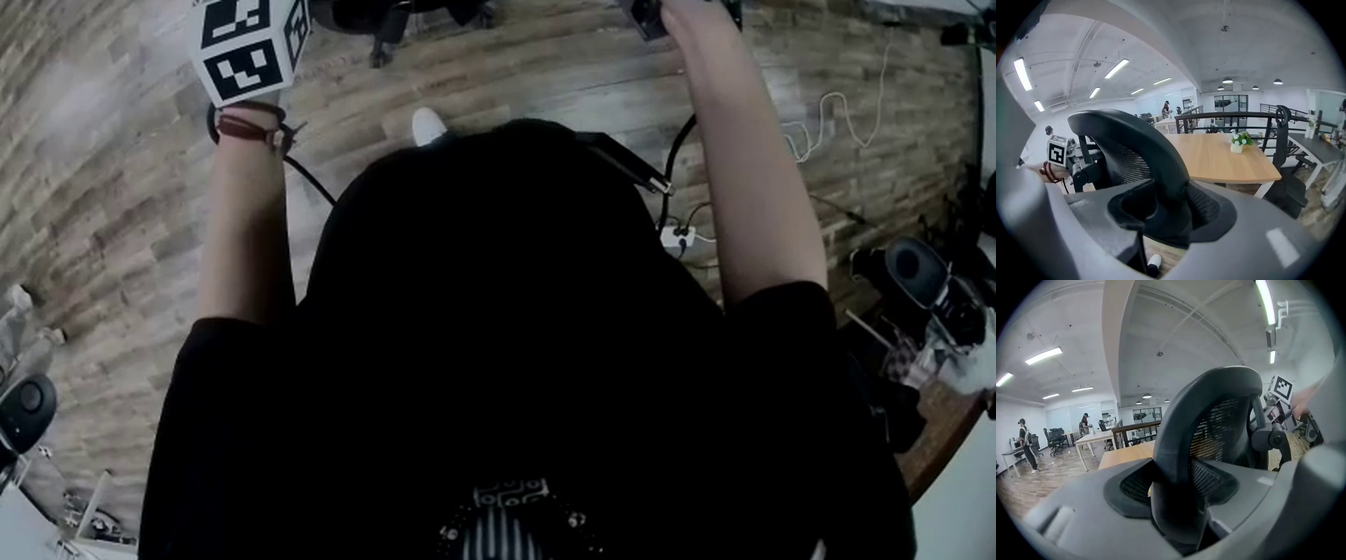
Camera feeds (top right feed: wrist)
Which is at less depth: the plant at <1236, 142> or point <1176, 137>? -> plant at <1236, 142>
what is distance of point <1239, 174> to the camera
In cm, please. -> 41.3
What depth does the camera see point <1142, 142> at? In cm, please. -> 8.9
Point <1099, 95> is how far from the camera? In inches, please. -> 150.2
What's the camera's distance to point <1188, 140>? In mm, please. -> 1013
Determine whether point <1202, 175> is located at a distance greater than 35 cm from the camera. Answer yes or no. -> yes
